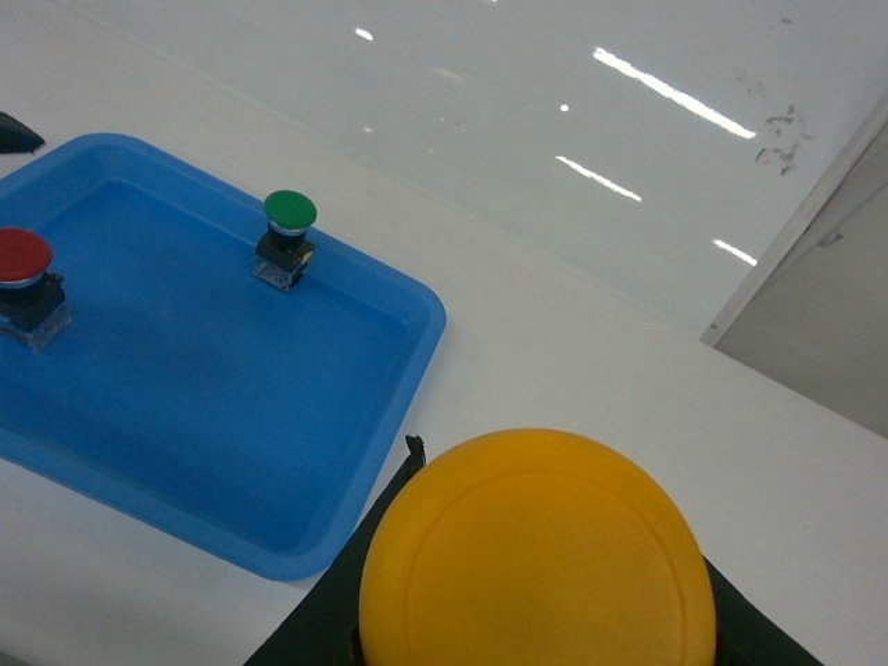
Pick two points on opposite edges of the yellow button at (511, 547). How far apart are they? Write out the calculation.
Physical size ≈ 3.9 cm
Endpoints: (369, 547), (698, 547)
Apparent size = 698 − 369 = 329 px
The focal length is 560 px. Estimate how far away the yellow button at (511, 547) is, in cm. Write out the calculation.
Distance = focal length × physical size / apparent size = 560 × 3.9 / 329 = 6.6 cm
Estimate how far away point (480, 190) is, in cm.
60.4
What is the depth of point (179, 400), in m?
0.36
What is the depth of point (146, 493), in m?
0.32
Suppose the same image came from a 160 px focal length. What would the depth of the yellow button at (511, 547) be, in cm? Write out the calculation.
Distance = focal length × physical size / apparent size = 160 × 3.9 / 329 = 1.9 cm
